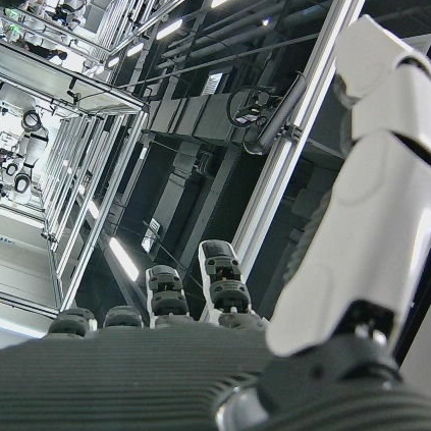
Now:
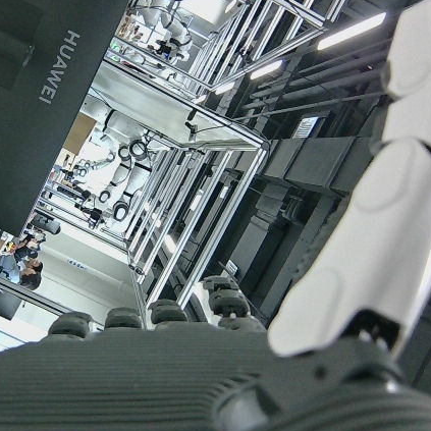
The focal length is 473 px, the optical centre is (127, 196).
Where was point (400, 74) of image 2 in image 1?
moved
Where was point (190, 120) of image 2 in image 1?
[71, 89]
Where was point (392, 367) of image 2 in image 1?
on the gripper
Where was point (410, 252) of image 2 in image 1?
moved
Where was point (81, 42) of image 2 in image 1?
out of view
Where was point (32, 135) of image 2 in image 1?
out of view
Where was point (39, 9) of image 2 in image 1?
out of view
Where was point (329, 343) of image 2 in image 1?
on the gripper
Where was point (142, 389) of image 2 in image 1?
on the gripper
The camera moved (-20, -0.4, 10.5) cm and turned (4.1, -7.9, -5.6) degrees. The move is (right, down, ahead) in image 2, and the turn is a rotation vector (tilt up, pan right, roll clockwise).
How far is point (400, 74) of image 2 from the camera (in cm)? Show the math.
Match in image 1: it moved, so can't triangulate
Estimated depth ≈ 11.4 cm
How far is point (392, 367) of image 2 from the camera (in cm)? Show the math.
Match in image 1: it moves with the camera, so can't triangulate
Estimated depth ≈ 8.3 cm
